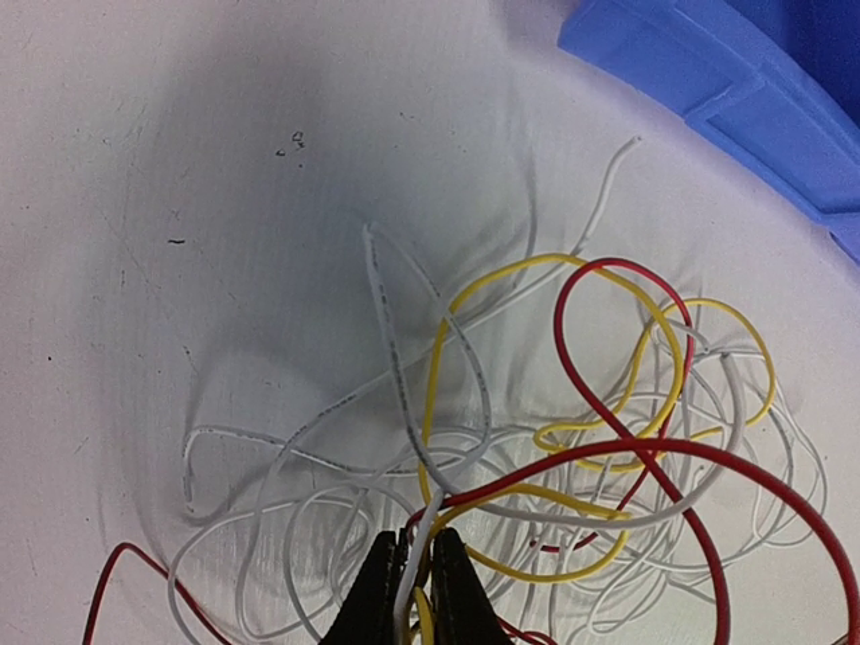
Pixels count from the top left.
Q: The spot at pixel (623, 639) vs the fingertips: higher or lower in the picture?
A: lower
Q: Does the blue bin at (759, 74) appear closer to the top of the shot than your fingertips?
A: yes
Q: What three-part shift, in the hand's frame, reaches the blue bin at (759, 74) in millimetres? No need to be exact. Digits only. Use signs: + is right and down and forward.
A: +76, -105, +26
